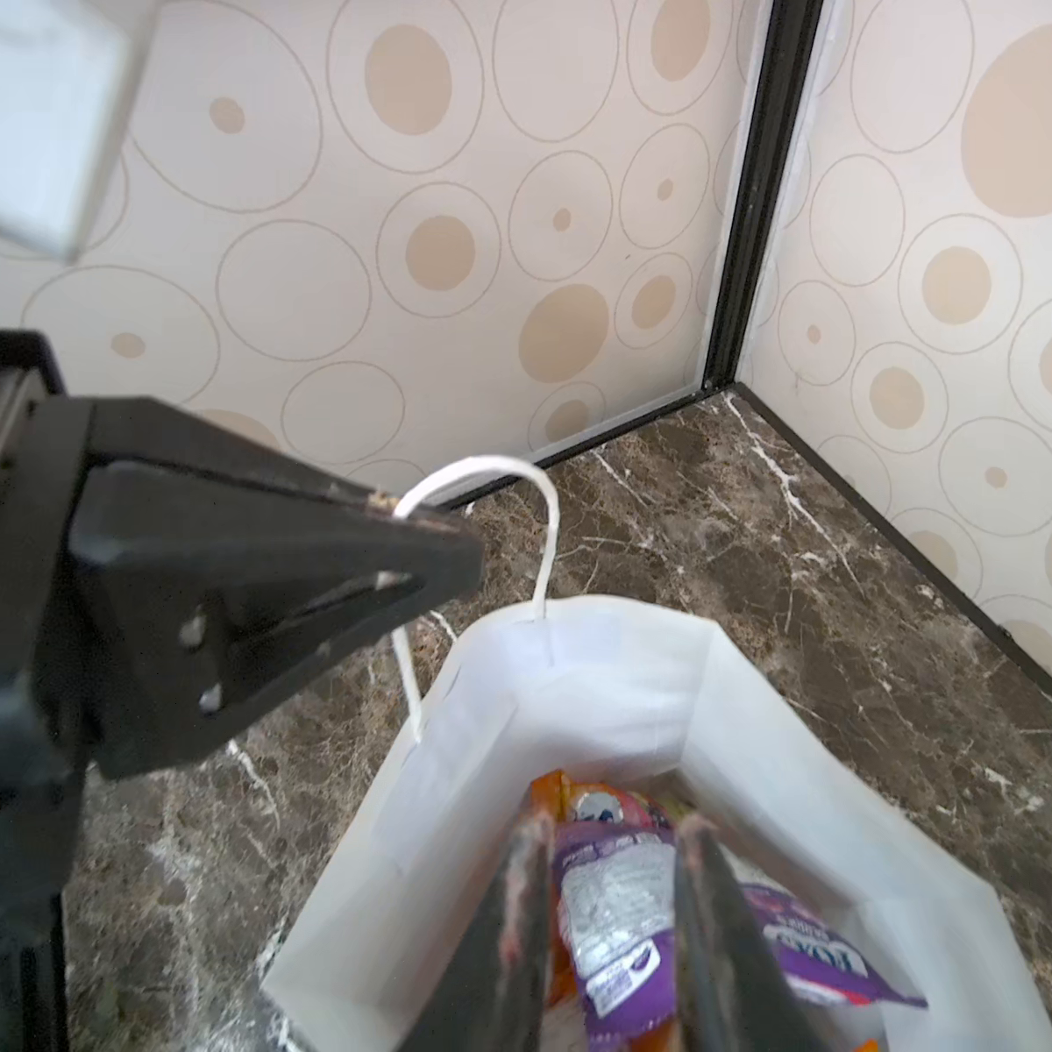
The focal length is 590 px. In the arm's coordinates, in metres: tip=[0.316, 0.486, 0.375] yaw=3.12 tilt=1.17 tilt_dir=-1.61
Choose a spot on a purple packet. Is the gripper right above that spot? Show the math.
Purple packet: at (616, 910)
Where the gripper would land: (589, 969)
Gap right in the picture ≈ 0.012 m
Gap up in the picture ≈ 0.019 m
Picture right, in the arm's axes = (cos(yaw), sin(yaw)) = (cos(3.12), sin(3.12)) = (-1.000, 0.022)
Picture up, in the arm's axes = (-sin(yaw), cos(yaw)) = (-0.022, -1.000)
Move = gap right × picture right + gap up × picture up = 0.012 × (-1.000, 0.022) + 0.019 × (-0.022, -1.000) = (-0.012, -0.019) m
Goal = tip + move = (0.316, 0.486) + (-0.012, -0.019) = (0.304, 0.467) m
Length of the move = √((-0.012)² + (-0.019)²) = 0.022 m
Lined up (within 0.02 m)? 0.022 ≥ 0.02, so no
